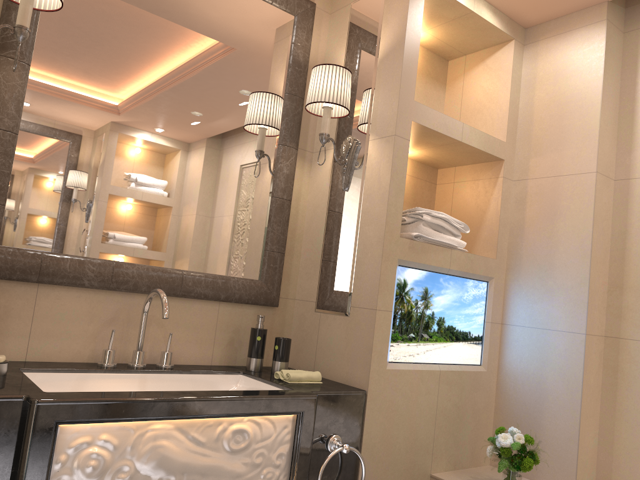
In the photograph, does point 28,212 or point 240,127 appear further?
point 240,127

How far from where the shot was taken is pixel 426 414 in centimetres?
212

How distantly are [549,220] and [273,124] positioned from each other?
1217mm

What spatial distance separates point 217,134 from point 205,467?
1.19m

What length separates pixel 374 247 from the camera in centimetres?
202

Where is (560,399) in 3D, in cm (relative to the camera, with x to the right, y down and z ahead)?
(94, 62, 216)

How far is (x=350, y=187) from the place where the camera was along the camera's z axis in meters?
2.17

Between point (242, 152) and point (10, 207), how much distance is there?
33.1 inches

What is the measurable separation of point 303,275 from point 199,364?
56 cm

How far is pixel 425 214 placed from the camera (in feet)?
7.09

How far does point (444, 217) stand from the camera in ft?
7.17

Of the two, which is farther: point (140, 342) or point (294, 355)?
point (294, 355)

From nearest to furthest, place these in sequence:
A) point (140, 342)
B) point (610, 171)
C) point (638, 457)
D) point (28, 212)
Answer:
1. point (28, 212)
2. point (140, 342)
3. point (638, 457)
4. point (610, 171)

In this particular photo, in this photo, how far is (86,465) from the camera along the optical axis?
1.33 meters

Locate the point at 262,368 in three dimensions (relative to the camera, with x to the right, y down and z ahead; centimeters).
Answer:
(-22, 50, 218)

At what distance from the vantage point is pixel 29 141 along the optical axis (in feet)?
5.62

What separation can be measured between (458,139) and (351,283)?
74 centimetres

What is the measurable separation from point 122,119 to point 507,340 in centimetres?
177

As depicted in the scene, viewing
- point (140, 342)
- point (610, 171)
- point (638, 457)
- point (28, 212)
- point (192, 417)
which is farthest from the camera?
point (610, 171)

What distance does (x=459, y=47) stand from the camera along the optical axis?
2.65m

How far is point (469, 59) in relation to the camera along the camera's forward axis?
2.70m

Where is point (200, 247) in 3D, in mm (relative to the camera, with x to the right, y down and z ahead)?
(-443, 27, 2064)

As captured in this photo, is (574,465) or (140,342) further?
(574,465)
